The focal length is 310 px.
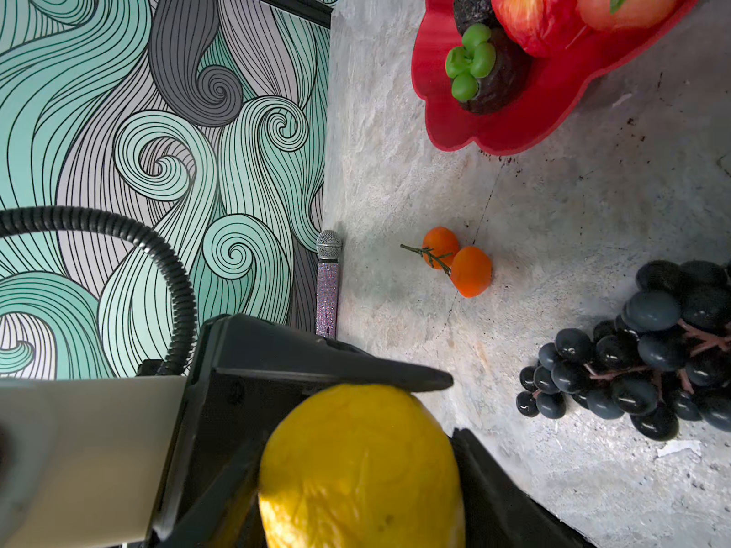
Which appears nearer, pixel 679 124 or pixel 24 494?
pixel 24 494

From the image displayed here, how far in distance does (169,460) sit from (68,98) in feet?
2.399

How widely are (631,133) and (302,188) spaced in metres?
0.648

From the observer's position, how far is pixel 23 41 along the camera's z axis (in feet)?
1.674

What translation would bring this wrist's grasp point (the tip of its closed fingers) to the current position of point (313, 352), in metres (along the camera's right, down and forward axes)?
(-0.014, -0.026, 0.002)

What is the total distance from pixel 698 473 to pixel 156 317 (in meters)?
0.767

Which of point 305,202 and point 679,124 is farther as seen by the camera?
point 305,202

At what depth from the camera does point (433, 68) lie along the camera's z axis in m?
0.323

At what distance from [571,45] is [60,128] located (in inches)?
30.37

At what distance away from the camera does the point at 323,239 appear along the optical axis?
0.584 meters

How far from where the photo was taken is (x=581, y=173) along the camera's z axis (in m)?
0.229

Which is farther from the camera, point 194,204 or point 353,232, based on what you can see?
point 194,204

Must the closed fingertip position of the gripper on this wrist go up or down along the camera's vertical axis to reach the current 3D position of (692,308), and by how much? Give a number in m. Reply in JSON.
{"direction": "up", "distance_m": 0.034}

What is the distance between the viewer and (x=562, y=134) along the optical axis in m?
0.241

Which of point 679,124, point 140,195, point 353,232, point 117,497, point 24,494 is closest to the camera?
point 24,494

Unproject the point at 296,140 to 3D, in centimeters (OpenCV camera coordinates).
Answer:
(-16.6, -30.2, 73.6)

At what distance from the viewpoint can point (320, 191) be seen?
2.530ft

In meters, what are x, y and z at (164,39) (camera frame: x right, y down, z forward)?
(-0.402, -0.440, 0.601)

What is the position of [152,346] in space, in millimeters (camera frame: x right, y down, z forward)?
(-441, 141, 630)

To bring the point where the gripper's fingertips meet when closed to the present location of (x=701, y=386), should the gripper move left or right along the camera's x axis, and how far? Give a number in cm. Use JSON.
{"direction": "right", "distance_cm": 16.3}

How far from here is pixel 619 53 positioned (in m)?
0.172

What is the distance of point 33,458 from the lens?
0.072 meters

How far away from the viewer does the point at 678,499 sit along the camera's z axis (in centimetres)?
18.0

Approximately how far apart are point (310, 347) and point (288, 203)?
0.685 meters

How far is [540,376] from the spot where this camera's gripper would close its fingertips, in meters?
0.171

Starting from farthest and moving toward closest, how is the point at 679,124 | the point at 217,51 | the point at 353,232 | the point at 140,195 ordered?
1. the point at 217,51
2. the point at 140,195
3. the point at 353,232
4. the point at 679,124

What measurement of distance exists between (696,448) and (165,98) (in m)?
0.844
